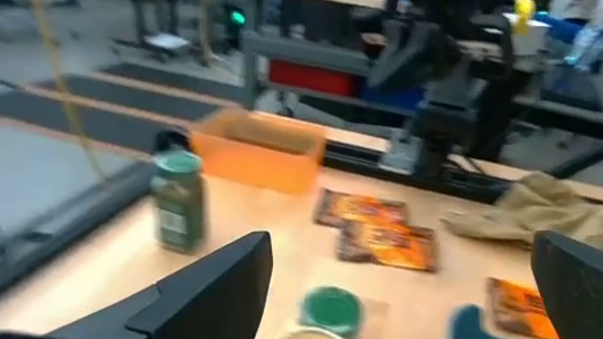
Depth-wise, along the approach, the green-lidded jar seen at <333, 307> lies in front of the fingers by 14.9 centimetres.
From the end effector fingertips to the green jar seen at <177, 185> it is 38.5 centimetres.
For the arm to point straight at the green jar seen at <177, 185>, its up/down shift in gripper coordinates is 9.7 centimetres down.
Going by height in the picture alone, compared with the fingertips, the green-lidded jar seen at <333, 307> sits lower.
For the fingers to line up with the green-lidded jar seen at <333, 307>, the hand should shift 3.0 centimetres left.
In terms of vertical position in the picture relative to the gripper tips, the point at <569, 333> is further down.
